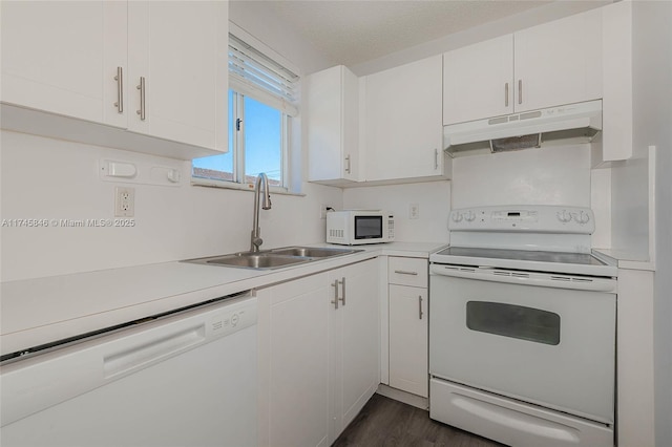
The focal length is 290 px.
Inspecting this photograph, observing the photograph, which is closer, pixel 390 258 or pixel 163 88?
pixel 163 88

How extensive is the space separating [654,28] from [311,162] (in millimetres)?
1885

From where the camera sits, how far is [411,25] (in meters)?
2.14

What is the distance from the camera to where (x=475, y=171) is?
7.17 feet

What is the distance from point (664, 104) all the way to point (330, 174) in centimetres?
169

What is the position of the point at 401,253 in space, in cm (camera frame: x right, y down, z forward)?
(42, 19, 185)

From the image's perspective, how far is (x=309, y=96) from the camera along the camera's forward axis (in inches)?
88.8

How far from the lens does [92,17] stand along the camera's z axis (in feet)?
2.85

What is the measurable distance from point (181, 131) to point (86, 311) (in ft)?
2.35

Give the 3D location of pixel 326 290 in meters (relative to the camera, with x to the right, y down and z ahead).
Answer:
(-0.05, 0.32, 1.38)

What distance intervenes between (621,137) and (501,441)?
170cm

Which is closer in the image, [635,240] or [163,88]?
[163,88]

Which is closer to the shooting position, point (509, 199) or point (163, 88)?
point (163, 88)

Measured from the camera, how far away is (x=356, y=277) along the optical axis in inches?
65.0

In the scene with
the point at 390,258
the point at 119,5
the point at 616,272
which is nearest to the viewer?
the point at 119,5

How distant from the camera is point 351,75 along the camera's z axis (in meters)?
2.22

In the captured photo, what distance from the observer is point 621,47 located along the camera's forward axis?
1.54 meters

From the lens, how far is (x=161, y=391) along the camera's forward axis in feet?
2.39

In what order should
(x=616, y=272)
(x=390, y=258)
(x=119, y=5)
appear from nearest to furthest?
(x=119, y=5) → (x=616, y=272) → (x=390, y=258)

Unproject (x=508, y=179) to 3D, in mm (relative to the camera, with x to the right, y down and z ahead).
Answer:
(1231, -310, 2078)

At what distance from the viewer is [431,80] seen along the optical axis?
204 centimetres

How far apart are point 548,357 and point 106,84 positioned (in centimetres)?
209

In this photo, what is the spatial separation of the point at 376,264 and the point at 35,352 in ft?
5.15
